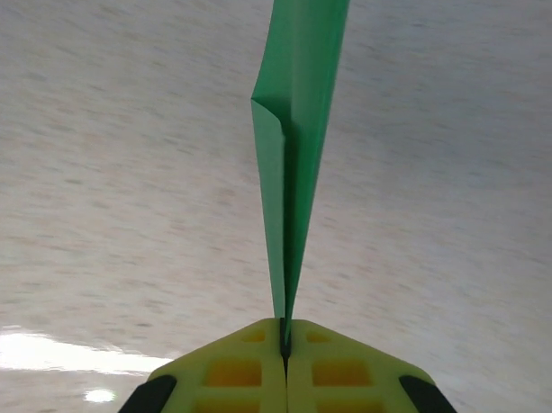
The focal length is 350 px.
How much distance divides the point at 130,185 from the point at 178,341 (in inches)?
4.56

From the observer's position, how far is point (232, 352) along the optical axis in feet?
0.234

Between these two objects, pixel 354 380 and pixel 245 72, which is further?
pixel 245 72

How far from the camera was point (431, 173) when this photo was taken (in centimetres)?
27.6

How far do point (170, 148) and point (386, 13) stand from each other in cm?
19.6

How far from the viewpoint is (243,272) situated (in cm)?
25.7

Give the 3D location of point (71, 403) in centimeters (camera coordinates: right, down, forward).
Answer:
(-14.1, 13.6, 24.2)

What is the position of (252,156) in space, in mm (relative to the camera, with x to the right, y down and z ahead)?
(-17, -37, 258)

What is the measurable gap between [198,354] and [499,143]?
303mm

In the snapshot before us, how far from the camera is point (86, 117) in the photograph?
0.801 feet

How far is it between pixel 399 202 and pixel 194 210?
15.5 cm

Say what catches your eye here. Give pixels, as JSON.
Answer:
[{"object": "paper", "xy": [303, 96]}]

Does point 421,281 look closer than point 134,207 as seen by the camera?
No

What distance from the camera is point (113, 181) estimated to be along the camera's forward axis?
0.808 ft

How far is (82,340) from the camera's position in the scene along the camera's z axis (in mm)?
243

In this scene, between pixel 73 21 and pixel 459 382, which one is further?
pixel 459 382

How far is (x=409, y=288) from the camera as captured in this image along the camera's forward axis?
27.3cm

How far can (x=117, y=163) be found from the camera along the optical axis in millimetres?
247
